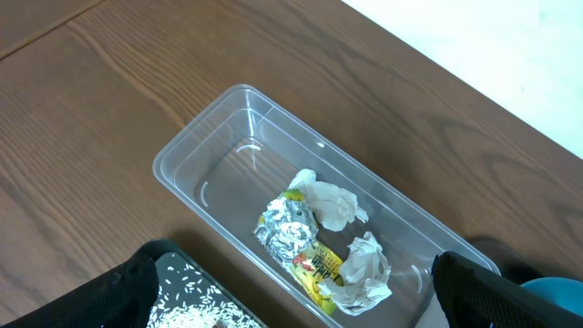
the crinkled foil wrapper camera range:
0.315 m.
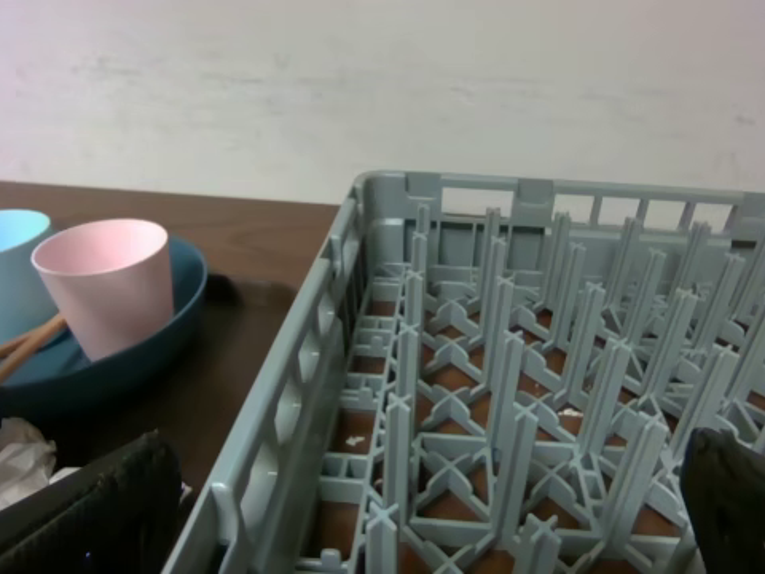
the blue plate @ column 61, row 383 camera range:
0.282 m.
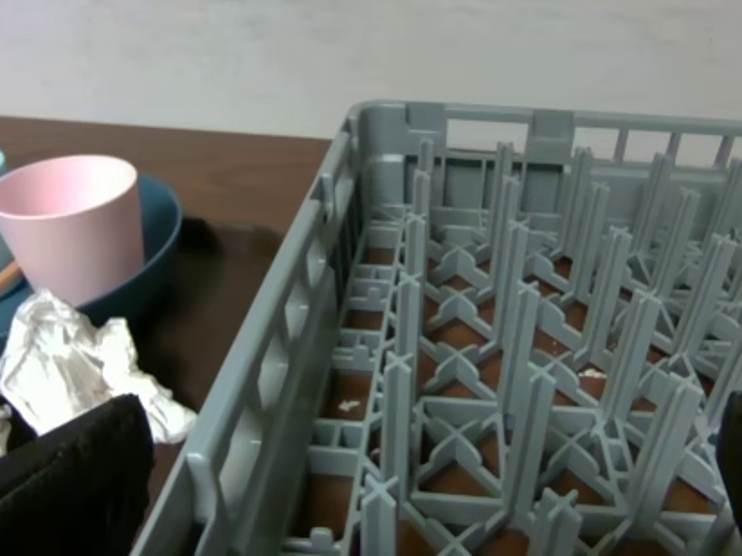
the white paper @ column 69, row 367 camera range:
0.272 m.
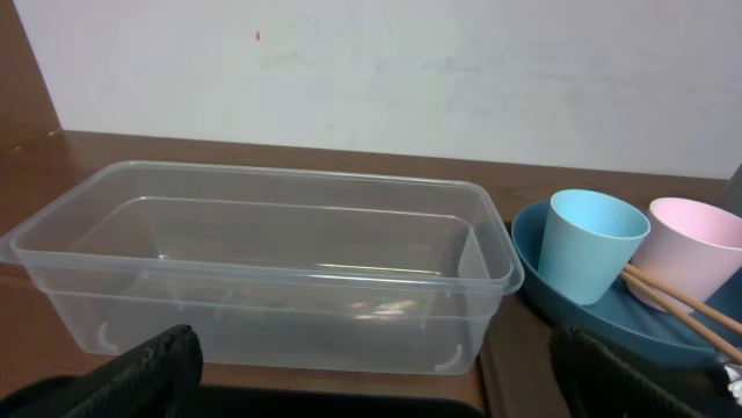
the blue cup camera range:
0.284 m.
